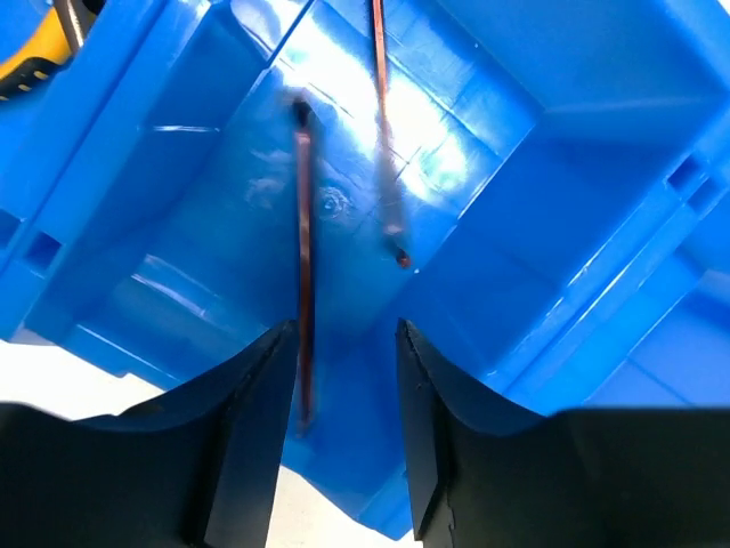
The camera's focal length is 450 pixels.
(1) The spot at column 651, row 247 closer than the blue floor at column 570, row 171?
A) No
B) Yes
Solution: B)
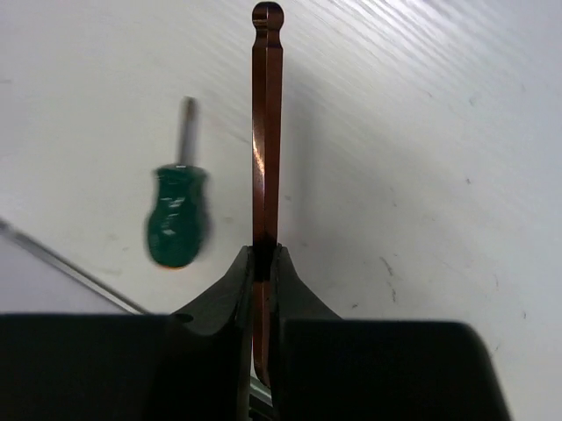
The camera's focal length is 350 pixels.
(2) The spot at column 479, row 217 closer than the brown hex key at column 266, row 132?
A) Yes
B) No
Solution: B)
